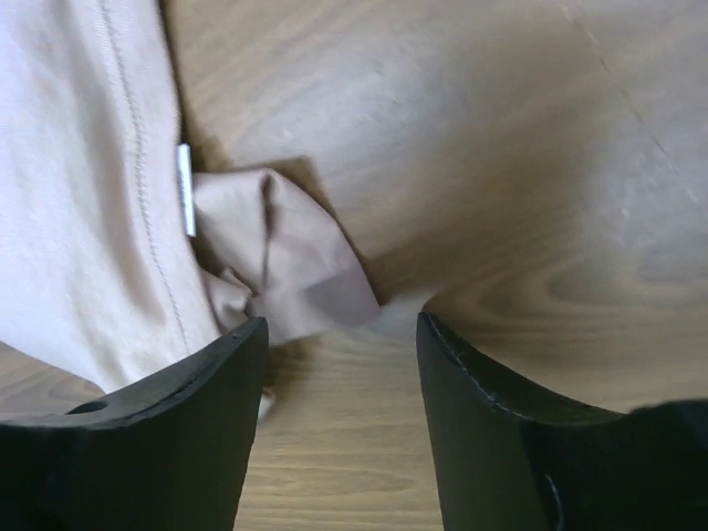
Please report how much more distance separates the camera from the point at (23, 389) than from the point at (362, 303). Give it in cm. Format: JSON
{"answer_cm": 13.6}

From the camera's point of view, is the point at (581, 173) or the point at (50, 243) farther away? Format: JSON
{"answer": "point at (50, 243)"}

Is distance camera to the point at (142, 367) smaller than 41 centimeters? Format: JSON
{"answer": true}

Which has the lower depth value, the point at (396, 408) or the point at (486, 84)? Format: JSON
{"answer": "point at (486, 84)"}

